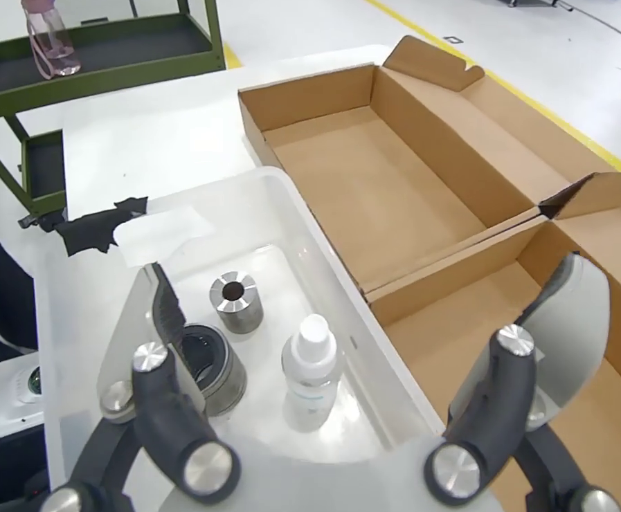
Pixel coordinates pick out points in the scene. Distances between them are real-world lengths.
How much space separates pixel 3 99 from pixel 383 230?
0.999 m

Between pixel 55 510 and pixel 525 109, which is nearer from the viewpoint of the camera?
pixel 55 510

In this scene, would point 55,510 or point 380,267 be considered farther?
point 380,267

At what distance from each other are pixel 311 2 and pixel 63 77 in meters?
2.464

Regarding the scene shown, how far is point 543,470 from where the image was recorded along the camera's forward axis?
73 millimetres

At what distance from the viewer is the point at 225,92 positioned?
544mm

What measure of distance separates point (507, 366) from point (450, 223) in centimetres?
33.0

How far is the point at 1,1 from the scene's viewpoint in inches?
98.34

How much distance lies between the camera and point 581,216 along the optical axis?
324 millimetres

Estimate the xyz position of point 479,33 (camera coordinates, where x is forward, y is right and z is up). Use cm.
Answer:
(231.6, 126.6, 170.5)

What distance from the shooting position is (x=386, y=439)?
25.8 cm

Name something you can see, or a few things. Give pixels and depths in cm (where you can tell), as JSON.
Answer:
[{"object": "small white bottle", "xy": [310, 369], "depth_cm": 18.6}, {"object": "green cart", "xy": [137, 72], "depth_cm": 89.5}, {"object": "black ring", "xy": [214, 369]}, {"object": "metal cylinder", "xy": [235, 302], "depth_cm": 27.7}]

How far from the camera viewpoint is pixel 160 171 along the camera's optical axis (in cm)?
43.8

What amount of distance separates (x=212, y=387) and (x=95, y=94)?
98.1 cm

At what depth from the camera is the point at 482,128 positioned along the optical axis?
17.18 inches

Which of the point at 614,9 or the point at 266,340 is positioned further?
the point at 614,9

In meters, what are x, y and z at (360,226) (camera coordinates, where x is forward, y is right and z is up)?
(0.377, 0.052, 0.032)

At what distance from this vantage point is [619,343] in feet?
0.875
